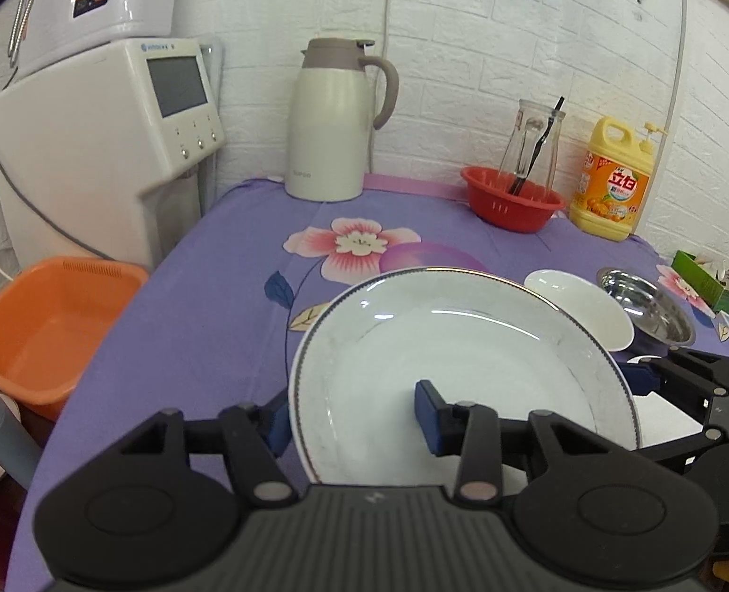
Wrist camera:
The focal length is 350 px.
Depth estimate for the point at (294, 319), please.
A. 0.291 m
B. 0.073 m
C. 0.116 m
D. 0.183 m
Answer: A.
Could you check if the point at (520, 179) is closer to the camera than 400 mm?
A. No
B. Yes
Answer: A.
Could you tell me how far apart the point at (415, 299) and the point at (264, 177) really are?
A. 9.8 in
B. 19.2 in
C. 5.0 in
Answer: B.
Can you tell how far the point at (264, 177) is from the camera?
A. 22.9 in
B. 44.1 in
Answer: A.
